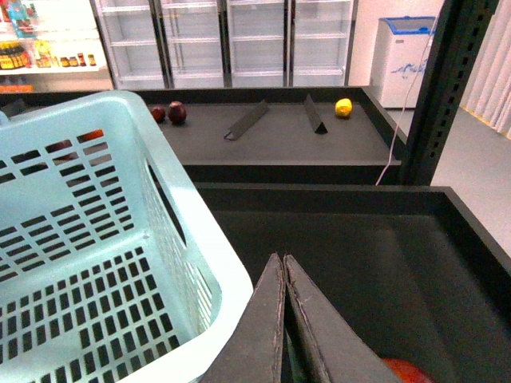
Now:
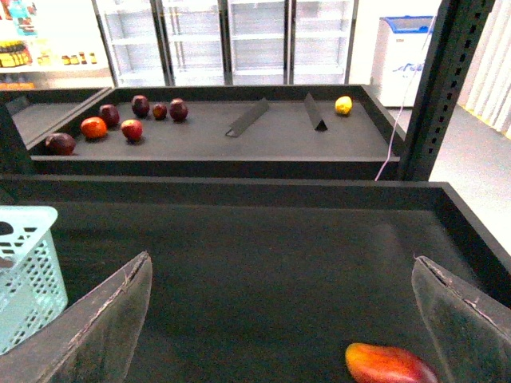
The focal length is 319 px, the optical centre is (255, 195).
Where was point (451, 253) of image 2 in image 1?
[454, 259]
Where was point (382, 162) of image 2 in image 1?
[383, 166]
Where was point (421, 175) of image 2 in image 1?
[423, 179]
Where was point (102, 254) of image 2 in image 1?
hidden
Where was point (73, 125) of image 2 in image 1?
hidden
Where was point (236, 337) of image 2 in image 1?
hidden
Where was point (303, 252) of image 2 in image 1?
[304, 259]
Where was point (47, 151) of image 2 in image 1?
hidden
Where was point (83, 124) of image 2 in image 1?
hidden
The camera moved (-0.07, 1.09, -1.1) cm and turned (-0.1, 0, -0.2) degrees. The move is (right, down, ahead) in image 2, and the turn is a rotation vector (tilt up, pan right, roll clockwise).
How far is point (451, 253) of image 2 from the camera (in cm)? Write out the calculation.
Match in image 1: (454, 259)
Lens distortion: small
Corrected for the turn = (454, 259) rotated by (0.1, 0, 0.2) degrees = (454, 259)
Shift in y = 259 - 253 = 6 px, too small to triangulate
Depth by eye ≈ 65.5 cm
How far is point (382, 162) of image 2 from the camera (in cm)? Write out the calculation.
Match in image 1: (383, 166)
Lens distortion: small
Corrected for the turn = (383, 166) rotated by (0.1, 0, 0.2) degrees = (383, 166)
Shift in y = 166 - 162 = 4 px, too small to triangulate
Depth by eye ≈ 85.4 cm
